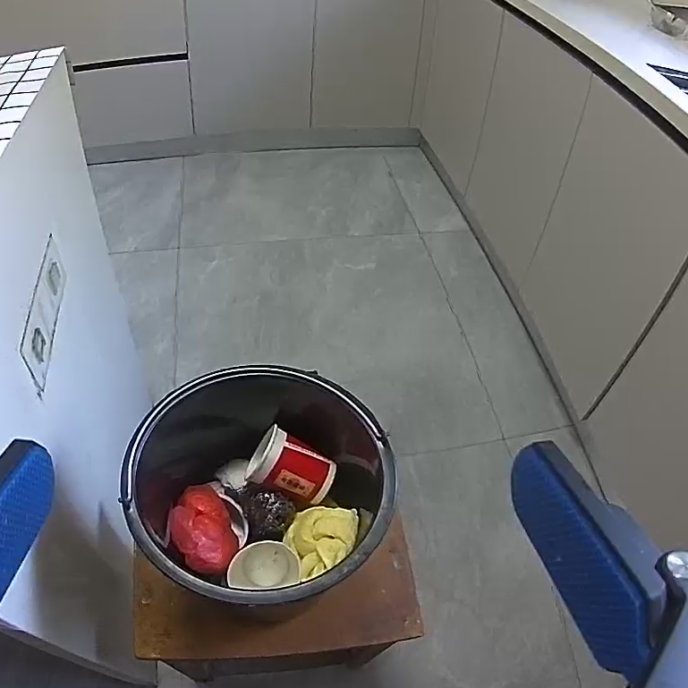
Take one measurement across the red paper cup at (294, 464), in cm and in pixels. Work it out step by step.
Real size ≈ 5.6 cm
Opposite edges: (279, 492), (306, 445)
Size in the image = sqrt((306 - 279)^2 + (492 - 445)^2) = 54 px
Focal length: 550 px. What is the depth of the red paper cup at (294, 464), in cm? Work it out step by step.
Depth = focal length * real size / size in the image = 550 * 5.6 / 54 = 57.0 cm
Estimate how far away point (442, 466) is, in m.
1.16
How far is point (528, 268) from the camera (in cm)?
135.8
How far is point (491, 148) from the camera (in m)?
1.48
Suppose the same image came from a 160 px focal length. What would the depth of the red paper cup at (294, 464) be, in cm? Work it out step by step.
Depth = focal length * real size / size in the image = 160 * 5.6 / 54 = 16.6 cm
